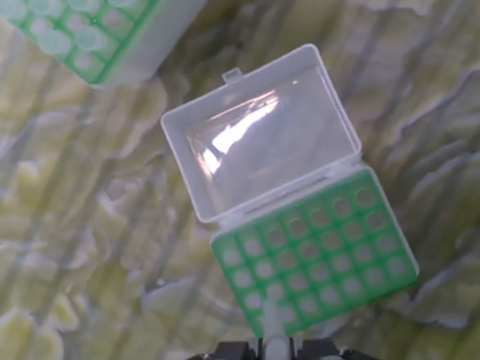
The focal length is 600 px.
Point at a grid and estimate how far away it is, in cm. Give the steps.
Position in the image: (316, 257)
Endpoints: (236, 296), (395, 222)
Size in pixels = sqrt((395 - 236)**2 + (296 - 222)**2) = 175 px
True size ~ 12.2 cm
Depth = focal length * true size / size in pixels = 600 * 12.2 / 175 = 41.8 cm
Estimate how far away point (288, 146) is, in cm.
53.3
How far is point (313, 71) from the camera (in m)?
0.47
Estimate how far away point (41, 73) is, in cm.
53.5
